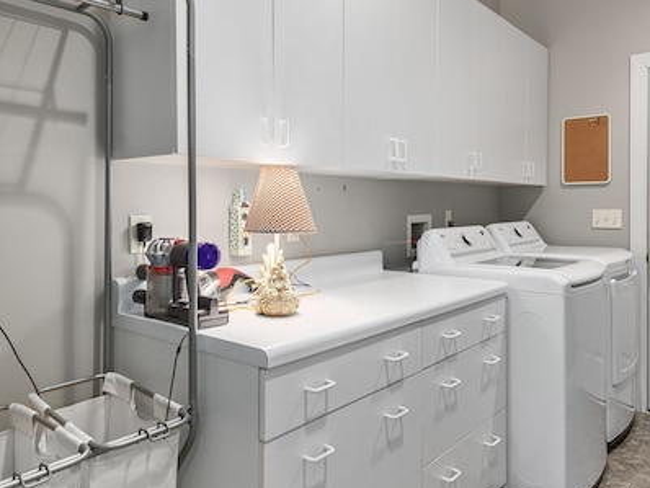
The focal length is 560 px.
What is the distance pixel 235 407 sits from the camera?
4.29ft

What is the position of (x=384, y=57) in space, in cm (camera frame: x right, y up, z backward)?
(22, 70, -205)

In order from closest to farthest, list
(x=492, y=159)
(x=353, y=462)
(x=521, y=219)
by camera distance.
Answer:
1. (x=353, y=462)
2. (x=492, y=159)
3. (x=521, y=219)

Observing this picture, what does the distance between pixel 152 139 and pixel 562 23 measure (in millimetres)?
3073

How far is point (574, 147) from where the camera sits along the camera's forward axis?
351 cm

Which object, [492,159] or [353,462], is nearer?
[353,462]

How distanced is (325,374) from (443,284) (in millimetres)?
935

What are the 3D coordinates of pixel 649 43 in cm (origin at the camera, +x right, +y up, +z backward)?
(187, 117, -321)

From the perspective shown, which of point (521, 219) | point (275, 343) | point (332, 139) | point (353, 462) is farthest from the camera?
point (521, 219)

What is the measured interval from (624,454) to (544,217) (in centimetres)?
147

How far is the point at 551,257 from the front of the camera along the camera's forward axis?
9.38ft

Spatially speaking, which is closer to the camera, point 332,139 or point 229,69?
point 229,69

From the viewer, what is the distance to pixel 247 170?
197 centimetres

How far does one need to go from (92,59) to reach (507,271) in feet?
5.64

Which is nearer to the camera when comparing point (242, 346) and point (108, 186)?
point (242, 346)

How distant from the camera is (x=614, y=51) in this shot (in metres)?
3.33

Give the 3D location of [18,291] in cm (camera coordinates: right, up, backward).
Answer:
(-78, -12, -142)

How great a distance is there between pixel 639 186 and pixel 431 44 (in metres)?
1.76

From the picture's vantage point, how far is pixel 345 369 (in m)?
1.45

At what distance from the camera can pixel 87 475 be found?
1.16 metres

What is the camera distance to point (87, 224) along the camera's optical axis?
5.10 ft

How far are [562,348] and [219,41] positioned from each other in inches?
64.2

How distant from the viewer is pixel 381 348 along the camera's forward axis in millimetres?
1563
